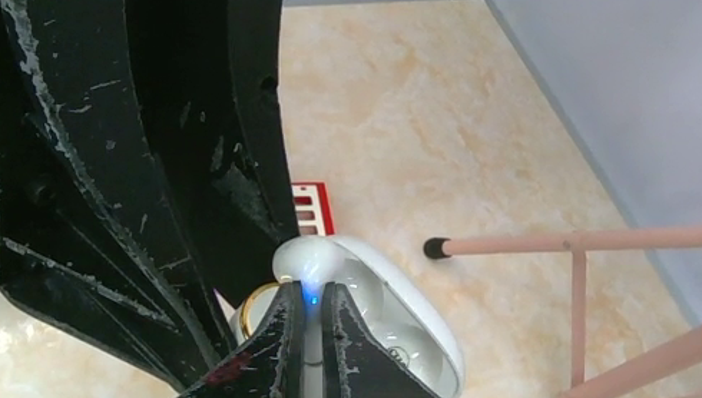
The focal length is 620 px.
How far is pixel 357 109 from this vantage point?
2.088ft

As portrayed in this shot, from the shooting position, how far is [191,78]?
152 millimetres

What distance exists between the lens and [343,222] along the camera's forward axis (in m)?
0.558

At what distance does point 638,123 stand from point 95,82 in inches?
25.75

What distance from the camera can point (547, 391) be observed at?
0.526m

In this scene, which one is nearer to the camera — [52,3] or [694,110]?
[52,3]

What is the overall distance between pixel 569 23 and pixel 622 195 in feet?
0.676

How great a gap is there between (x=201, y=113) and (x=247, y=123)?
0.043 feet

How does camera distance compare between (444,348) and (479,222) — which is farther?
(479,222)

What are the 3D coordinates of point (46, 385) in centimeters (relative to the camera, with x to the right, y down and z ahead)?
(-21.0, 12.9, 41.5)

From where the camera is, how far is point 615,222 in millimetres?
658

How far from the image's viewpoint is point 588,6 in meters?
0.694

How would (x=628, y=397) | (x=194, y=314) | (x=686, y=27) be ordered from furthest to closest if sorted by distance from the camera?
(x=686, y=27), (x=628, y=397), (x=194, y=314)

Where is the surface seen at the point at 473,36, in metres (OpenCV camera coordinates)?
(0.148, -0.196, 0.758)

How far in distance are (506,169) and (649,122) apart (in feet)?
0.512

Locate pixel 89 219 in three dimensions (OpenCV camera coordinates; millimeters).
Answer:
(-63, 5, 147)

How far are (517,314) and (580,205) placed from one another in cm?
16.4

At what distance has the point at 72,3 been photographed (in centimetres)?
10.2

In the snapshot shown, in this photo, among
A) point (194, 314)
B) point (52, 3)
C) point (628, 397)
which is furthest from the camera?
point (628, 397)

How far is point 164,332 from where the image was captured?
0.154 m

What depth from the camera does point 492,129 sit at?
0.679m

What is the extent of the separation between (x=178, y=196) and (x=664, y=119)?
0.595 m

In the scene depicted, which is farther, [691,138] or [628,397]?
[691,138]
